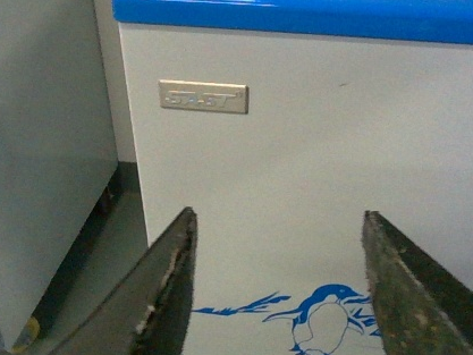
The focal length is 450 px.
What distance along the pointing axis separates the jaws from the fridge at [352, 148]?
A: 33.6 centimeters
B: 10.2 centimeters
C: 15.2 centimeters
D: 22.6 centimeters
D: 22.6 centimeters
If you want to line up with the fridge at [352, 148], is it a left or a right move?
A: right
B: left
A: right
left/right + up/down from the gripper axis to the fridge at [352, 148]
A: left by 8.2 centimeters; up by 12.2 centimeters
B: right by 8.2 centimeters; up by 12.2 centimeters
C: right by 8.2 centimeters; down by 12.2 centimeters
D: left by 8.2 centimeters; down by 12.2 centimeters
C: right by 8.2 centimeters; down by 12.2 centimeters
